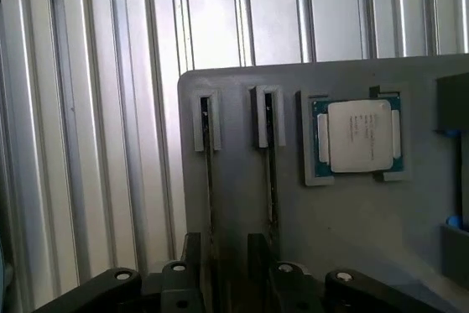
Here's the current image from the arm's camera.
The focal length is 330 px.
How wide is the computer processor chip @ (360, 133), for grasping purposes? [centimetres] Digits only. 3.8
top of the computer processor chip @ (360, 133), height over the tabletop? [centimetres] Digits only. 2.2
